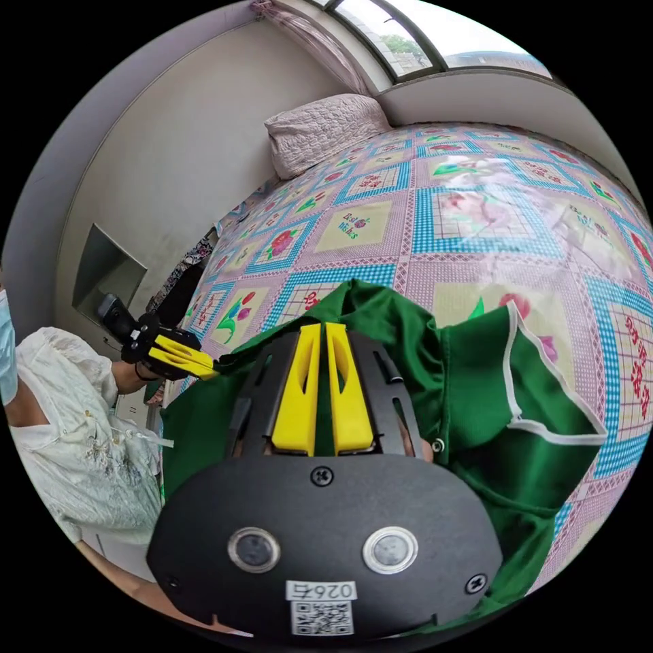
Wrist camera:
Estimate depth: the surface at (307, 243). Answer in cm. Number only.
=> 44.9
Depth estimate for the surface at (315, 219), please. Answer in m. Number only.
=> 0.507
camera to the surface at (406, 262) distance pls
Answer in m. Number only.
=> 0.252
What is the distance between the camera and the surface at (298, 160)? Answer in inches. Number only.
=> 44.1
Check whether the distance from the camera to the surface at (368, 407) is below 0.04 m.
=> No
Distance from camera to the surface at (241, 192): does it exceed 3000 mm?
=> No
